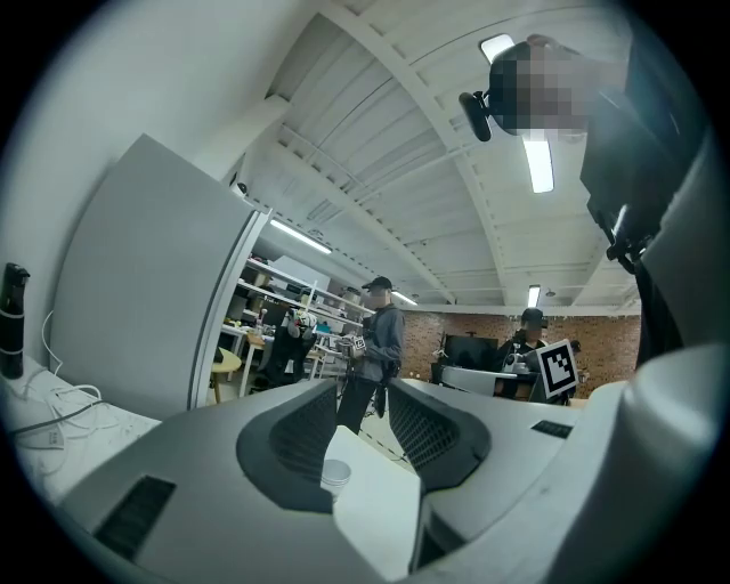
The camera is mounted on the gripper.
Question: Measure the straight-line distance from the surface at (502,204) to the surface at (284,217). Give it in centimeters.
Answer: Roughly 362.1 centimeters.

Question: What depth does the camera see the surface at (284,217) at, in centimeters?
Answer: Roughly 311.4 centimeters.

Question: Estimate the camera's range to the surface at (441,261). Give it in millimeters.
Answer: Roughly 3298 millimeters.

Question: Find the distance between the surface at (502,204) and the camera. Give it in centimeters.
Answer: Roughly 161.6 centimeters.

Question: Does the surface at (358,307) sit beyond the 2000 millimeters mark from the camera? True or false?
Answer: True.

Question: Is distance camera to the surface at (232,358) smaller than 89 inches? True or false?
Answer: True.

